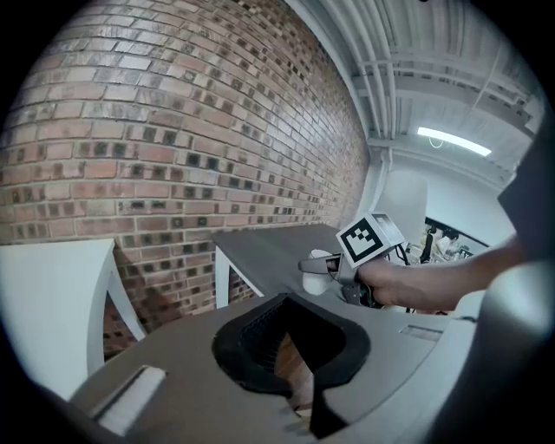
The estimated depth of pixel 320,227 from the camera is 117.5 centimeters.
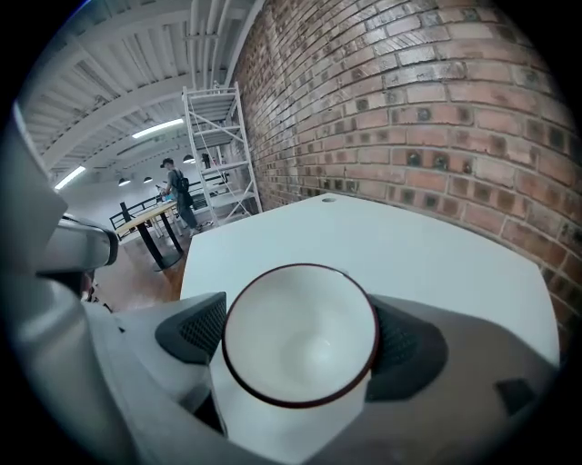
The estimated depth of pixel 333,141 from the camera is 51.1 centimeters.
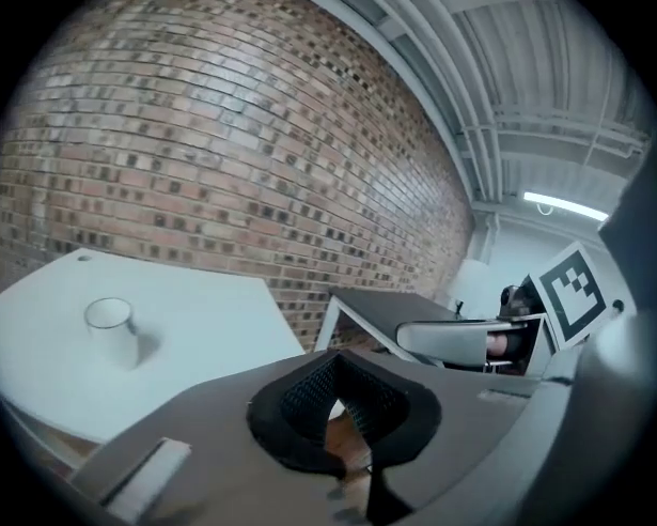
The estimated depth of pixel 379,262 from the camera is 111.7 centimeters.
